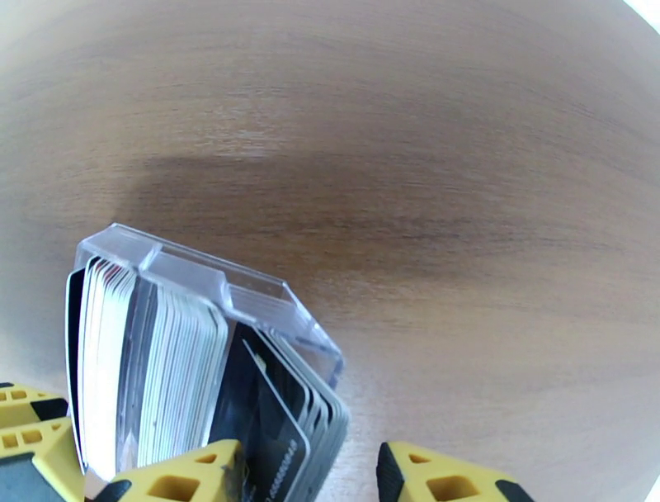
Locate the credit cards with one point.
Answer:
(157, 371)

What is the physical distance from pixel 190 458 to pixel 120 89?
0.171 metres

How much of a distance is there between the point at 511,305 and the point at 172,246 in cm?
16.2

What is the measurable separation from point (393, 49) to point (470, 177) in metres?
0.072

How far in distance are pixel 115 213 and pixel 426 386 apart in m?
0.173

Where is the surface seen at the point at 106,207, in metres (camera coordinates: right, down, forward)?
(-0.109, -0.032, 0.144)

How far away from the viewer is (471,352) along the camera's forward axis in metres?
0.155

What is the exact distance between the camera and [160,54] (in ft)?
0.441

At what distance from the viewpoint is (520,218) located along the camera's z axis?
0.147 m

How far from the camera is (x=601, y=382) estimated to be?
16.2cm

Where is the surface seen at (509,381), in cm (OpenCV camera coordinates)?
(9.7, 5.7, 15.8)

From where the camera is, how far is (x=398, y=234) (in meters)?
0.148

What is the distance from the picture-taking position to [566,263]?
5.92 inches

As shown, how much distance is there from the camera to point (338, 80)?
0.139 m

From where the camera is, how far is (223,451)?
0.077 m
